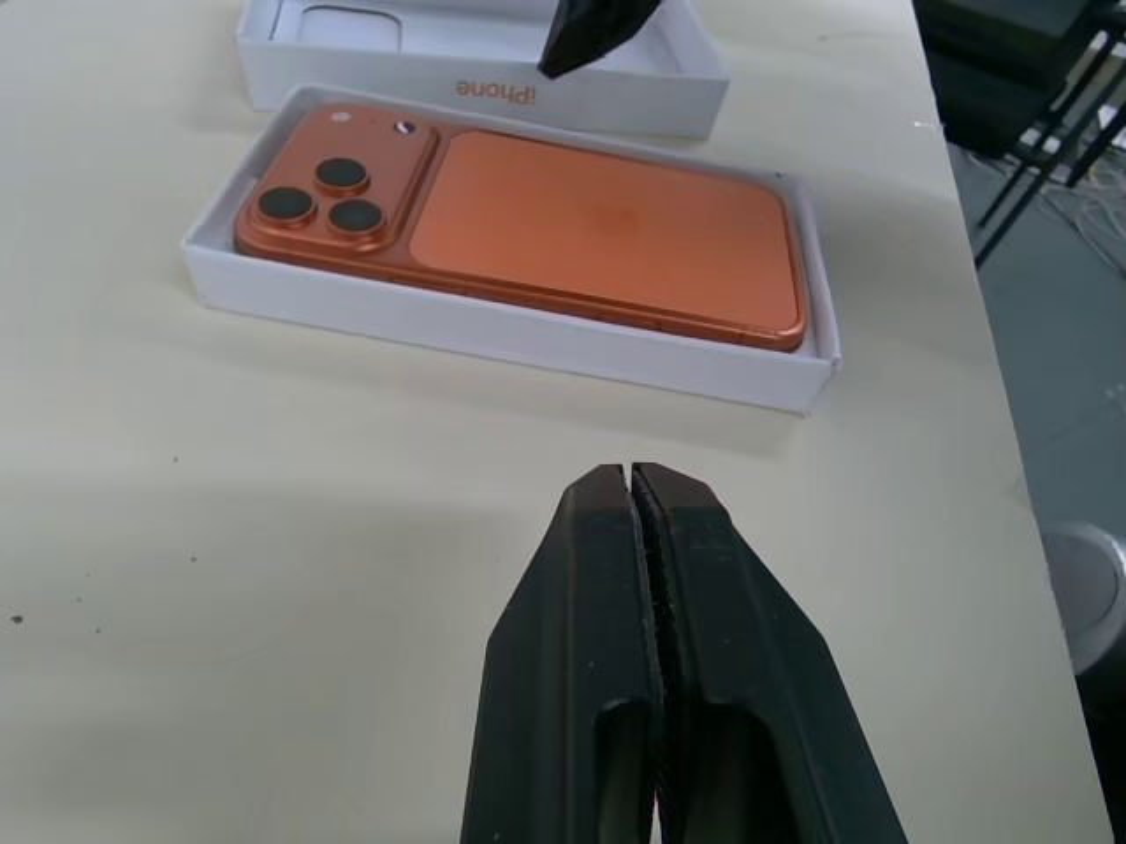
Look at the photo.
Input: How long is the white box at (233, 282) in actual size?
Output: About 17 cm
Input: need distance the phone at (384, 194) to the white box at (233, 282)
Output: About 5 cm
